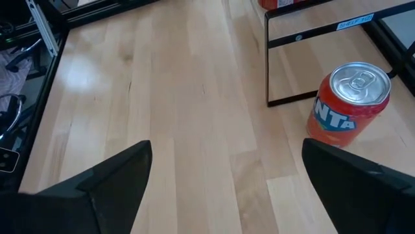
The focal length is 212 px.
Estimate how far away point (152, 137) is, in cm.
39.2
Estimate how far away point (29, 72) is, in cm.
202.1
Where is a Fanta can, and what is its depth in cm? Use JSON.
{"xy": [350, 104], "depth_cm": 21.3}
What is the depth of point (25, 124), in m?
0.48
